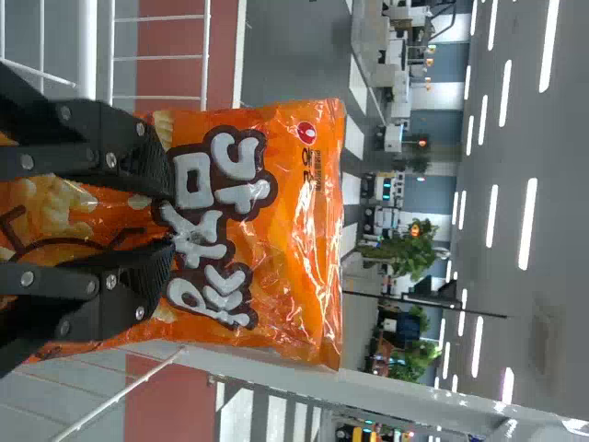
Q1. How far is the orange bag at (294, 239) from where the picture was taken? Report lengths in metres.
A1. 0.197

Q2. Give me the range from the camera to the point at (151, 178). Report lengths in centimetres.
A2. 15.9

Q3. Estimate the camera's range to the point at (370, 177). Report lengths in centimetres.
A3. 792.3

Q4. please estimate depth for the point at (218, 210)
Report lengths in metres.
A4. 0.184

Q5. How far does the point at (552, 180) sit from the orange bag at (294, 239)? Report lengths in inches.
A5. 191.5

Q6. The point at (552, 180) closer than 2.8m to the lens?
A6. no

